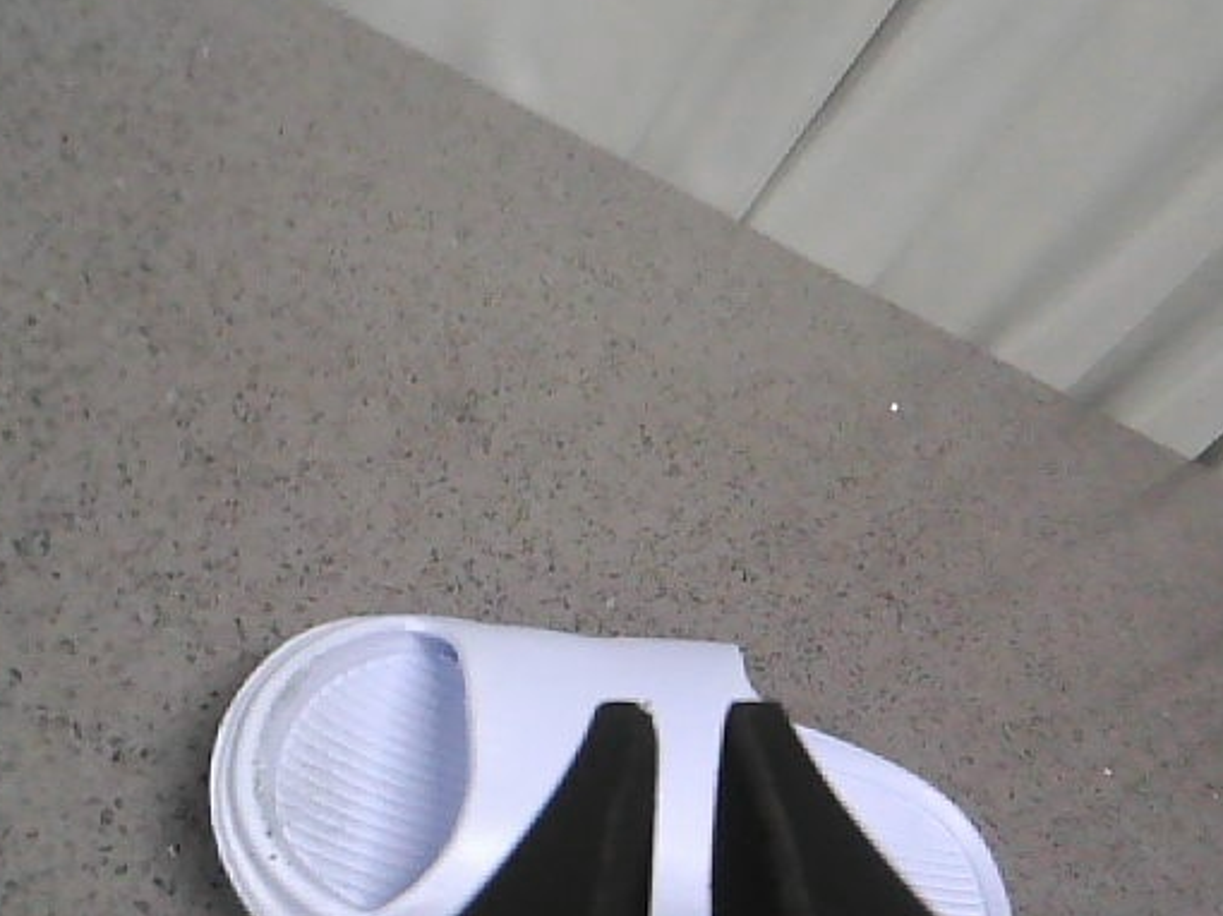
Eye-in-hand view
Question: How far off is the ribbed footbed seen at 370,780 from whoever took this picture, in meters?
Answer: 0.275 m

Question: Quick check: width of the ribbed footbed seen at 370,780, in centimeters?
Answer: 4.2 cm

